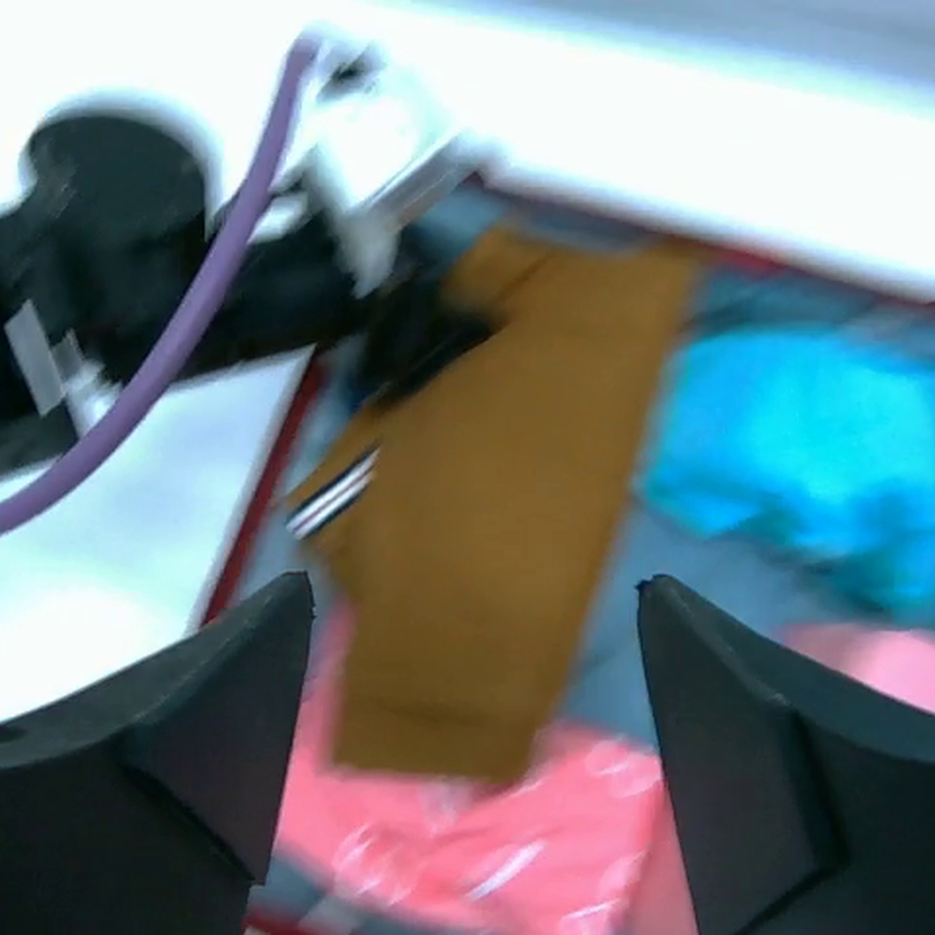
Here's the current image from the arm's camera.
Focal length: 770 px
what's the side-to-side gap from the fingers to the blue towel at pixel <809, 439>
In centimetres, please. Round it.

right 16 centimetres

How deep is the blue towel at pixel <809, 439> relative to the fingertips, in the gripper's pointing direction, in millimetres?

167 millimetres

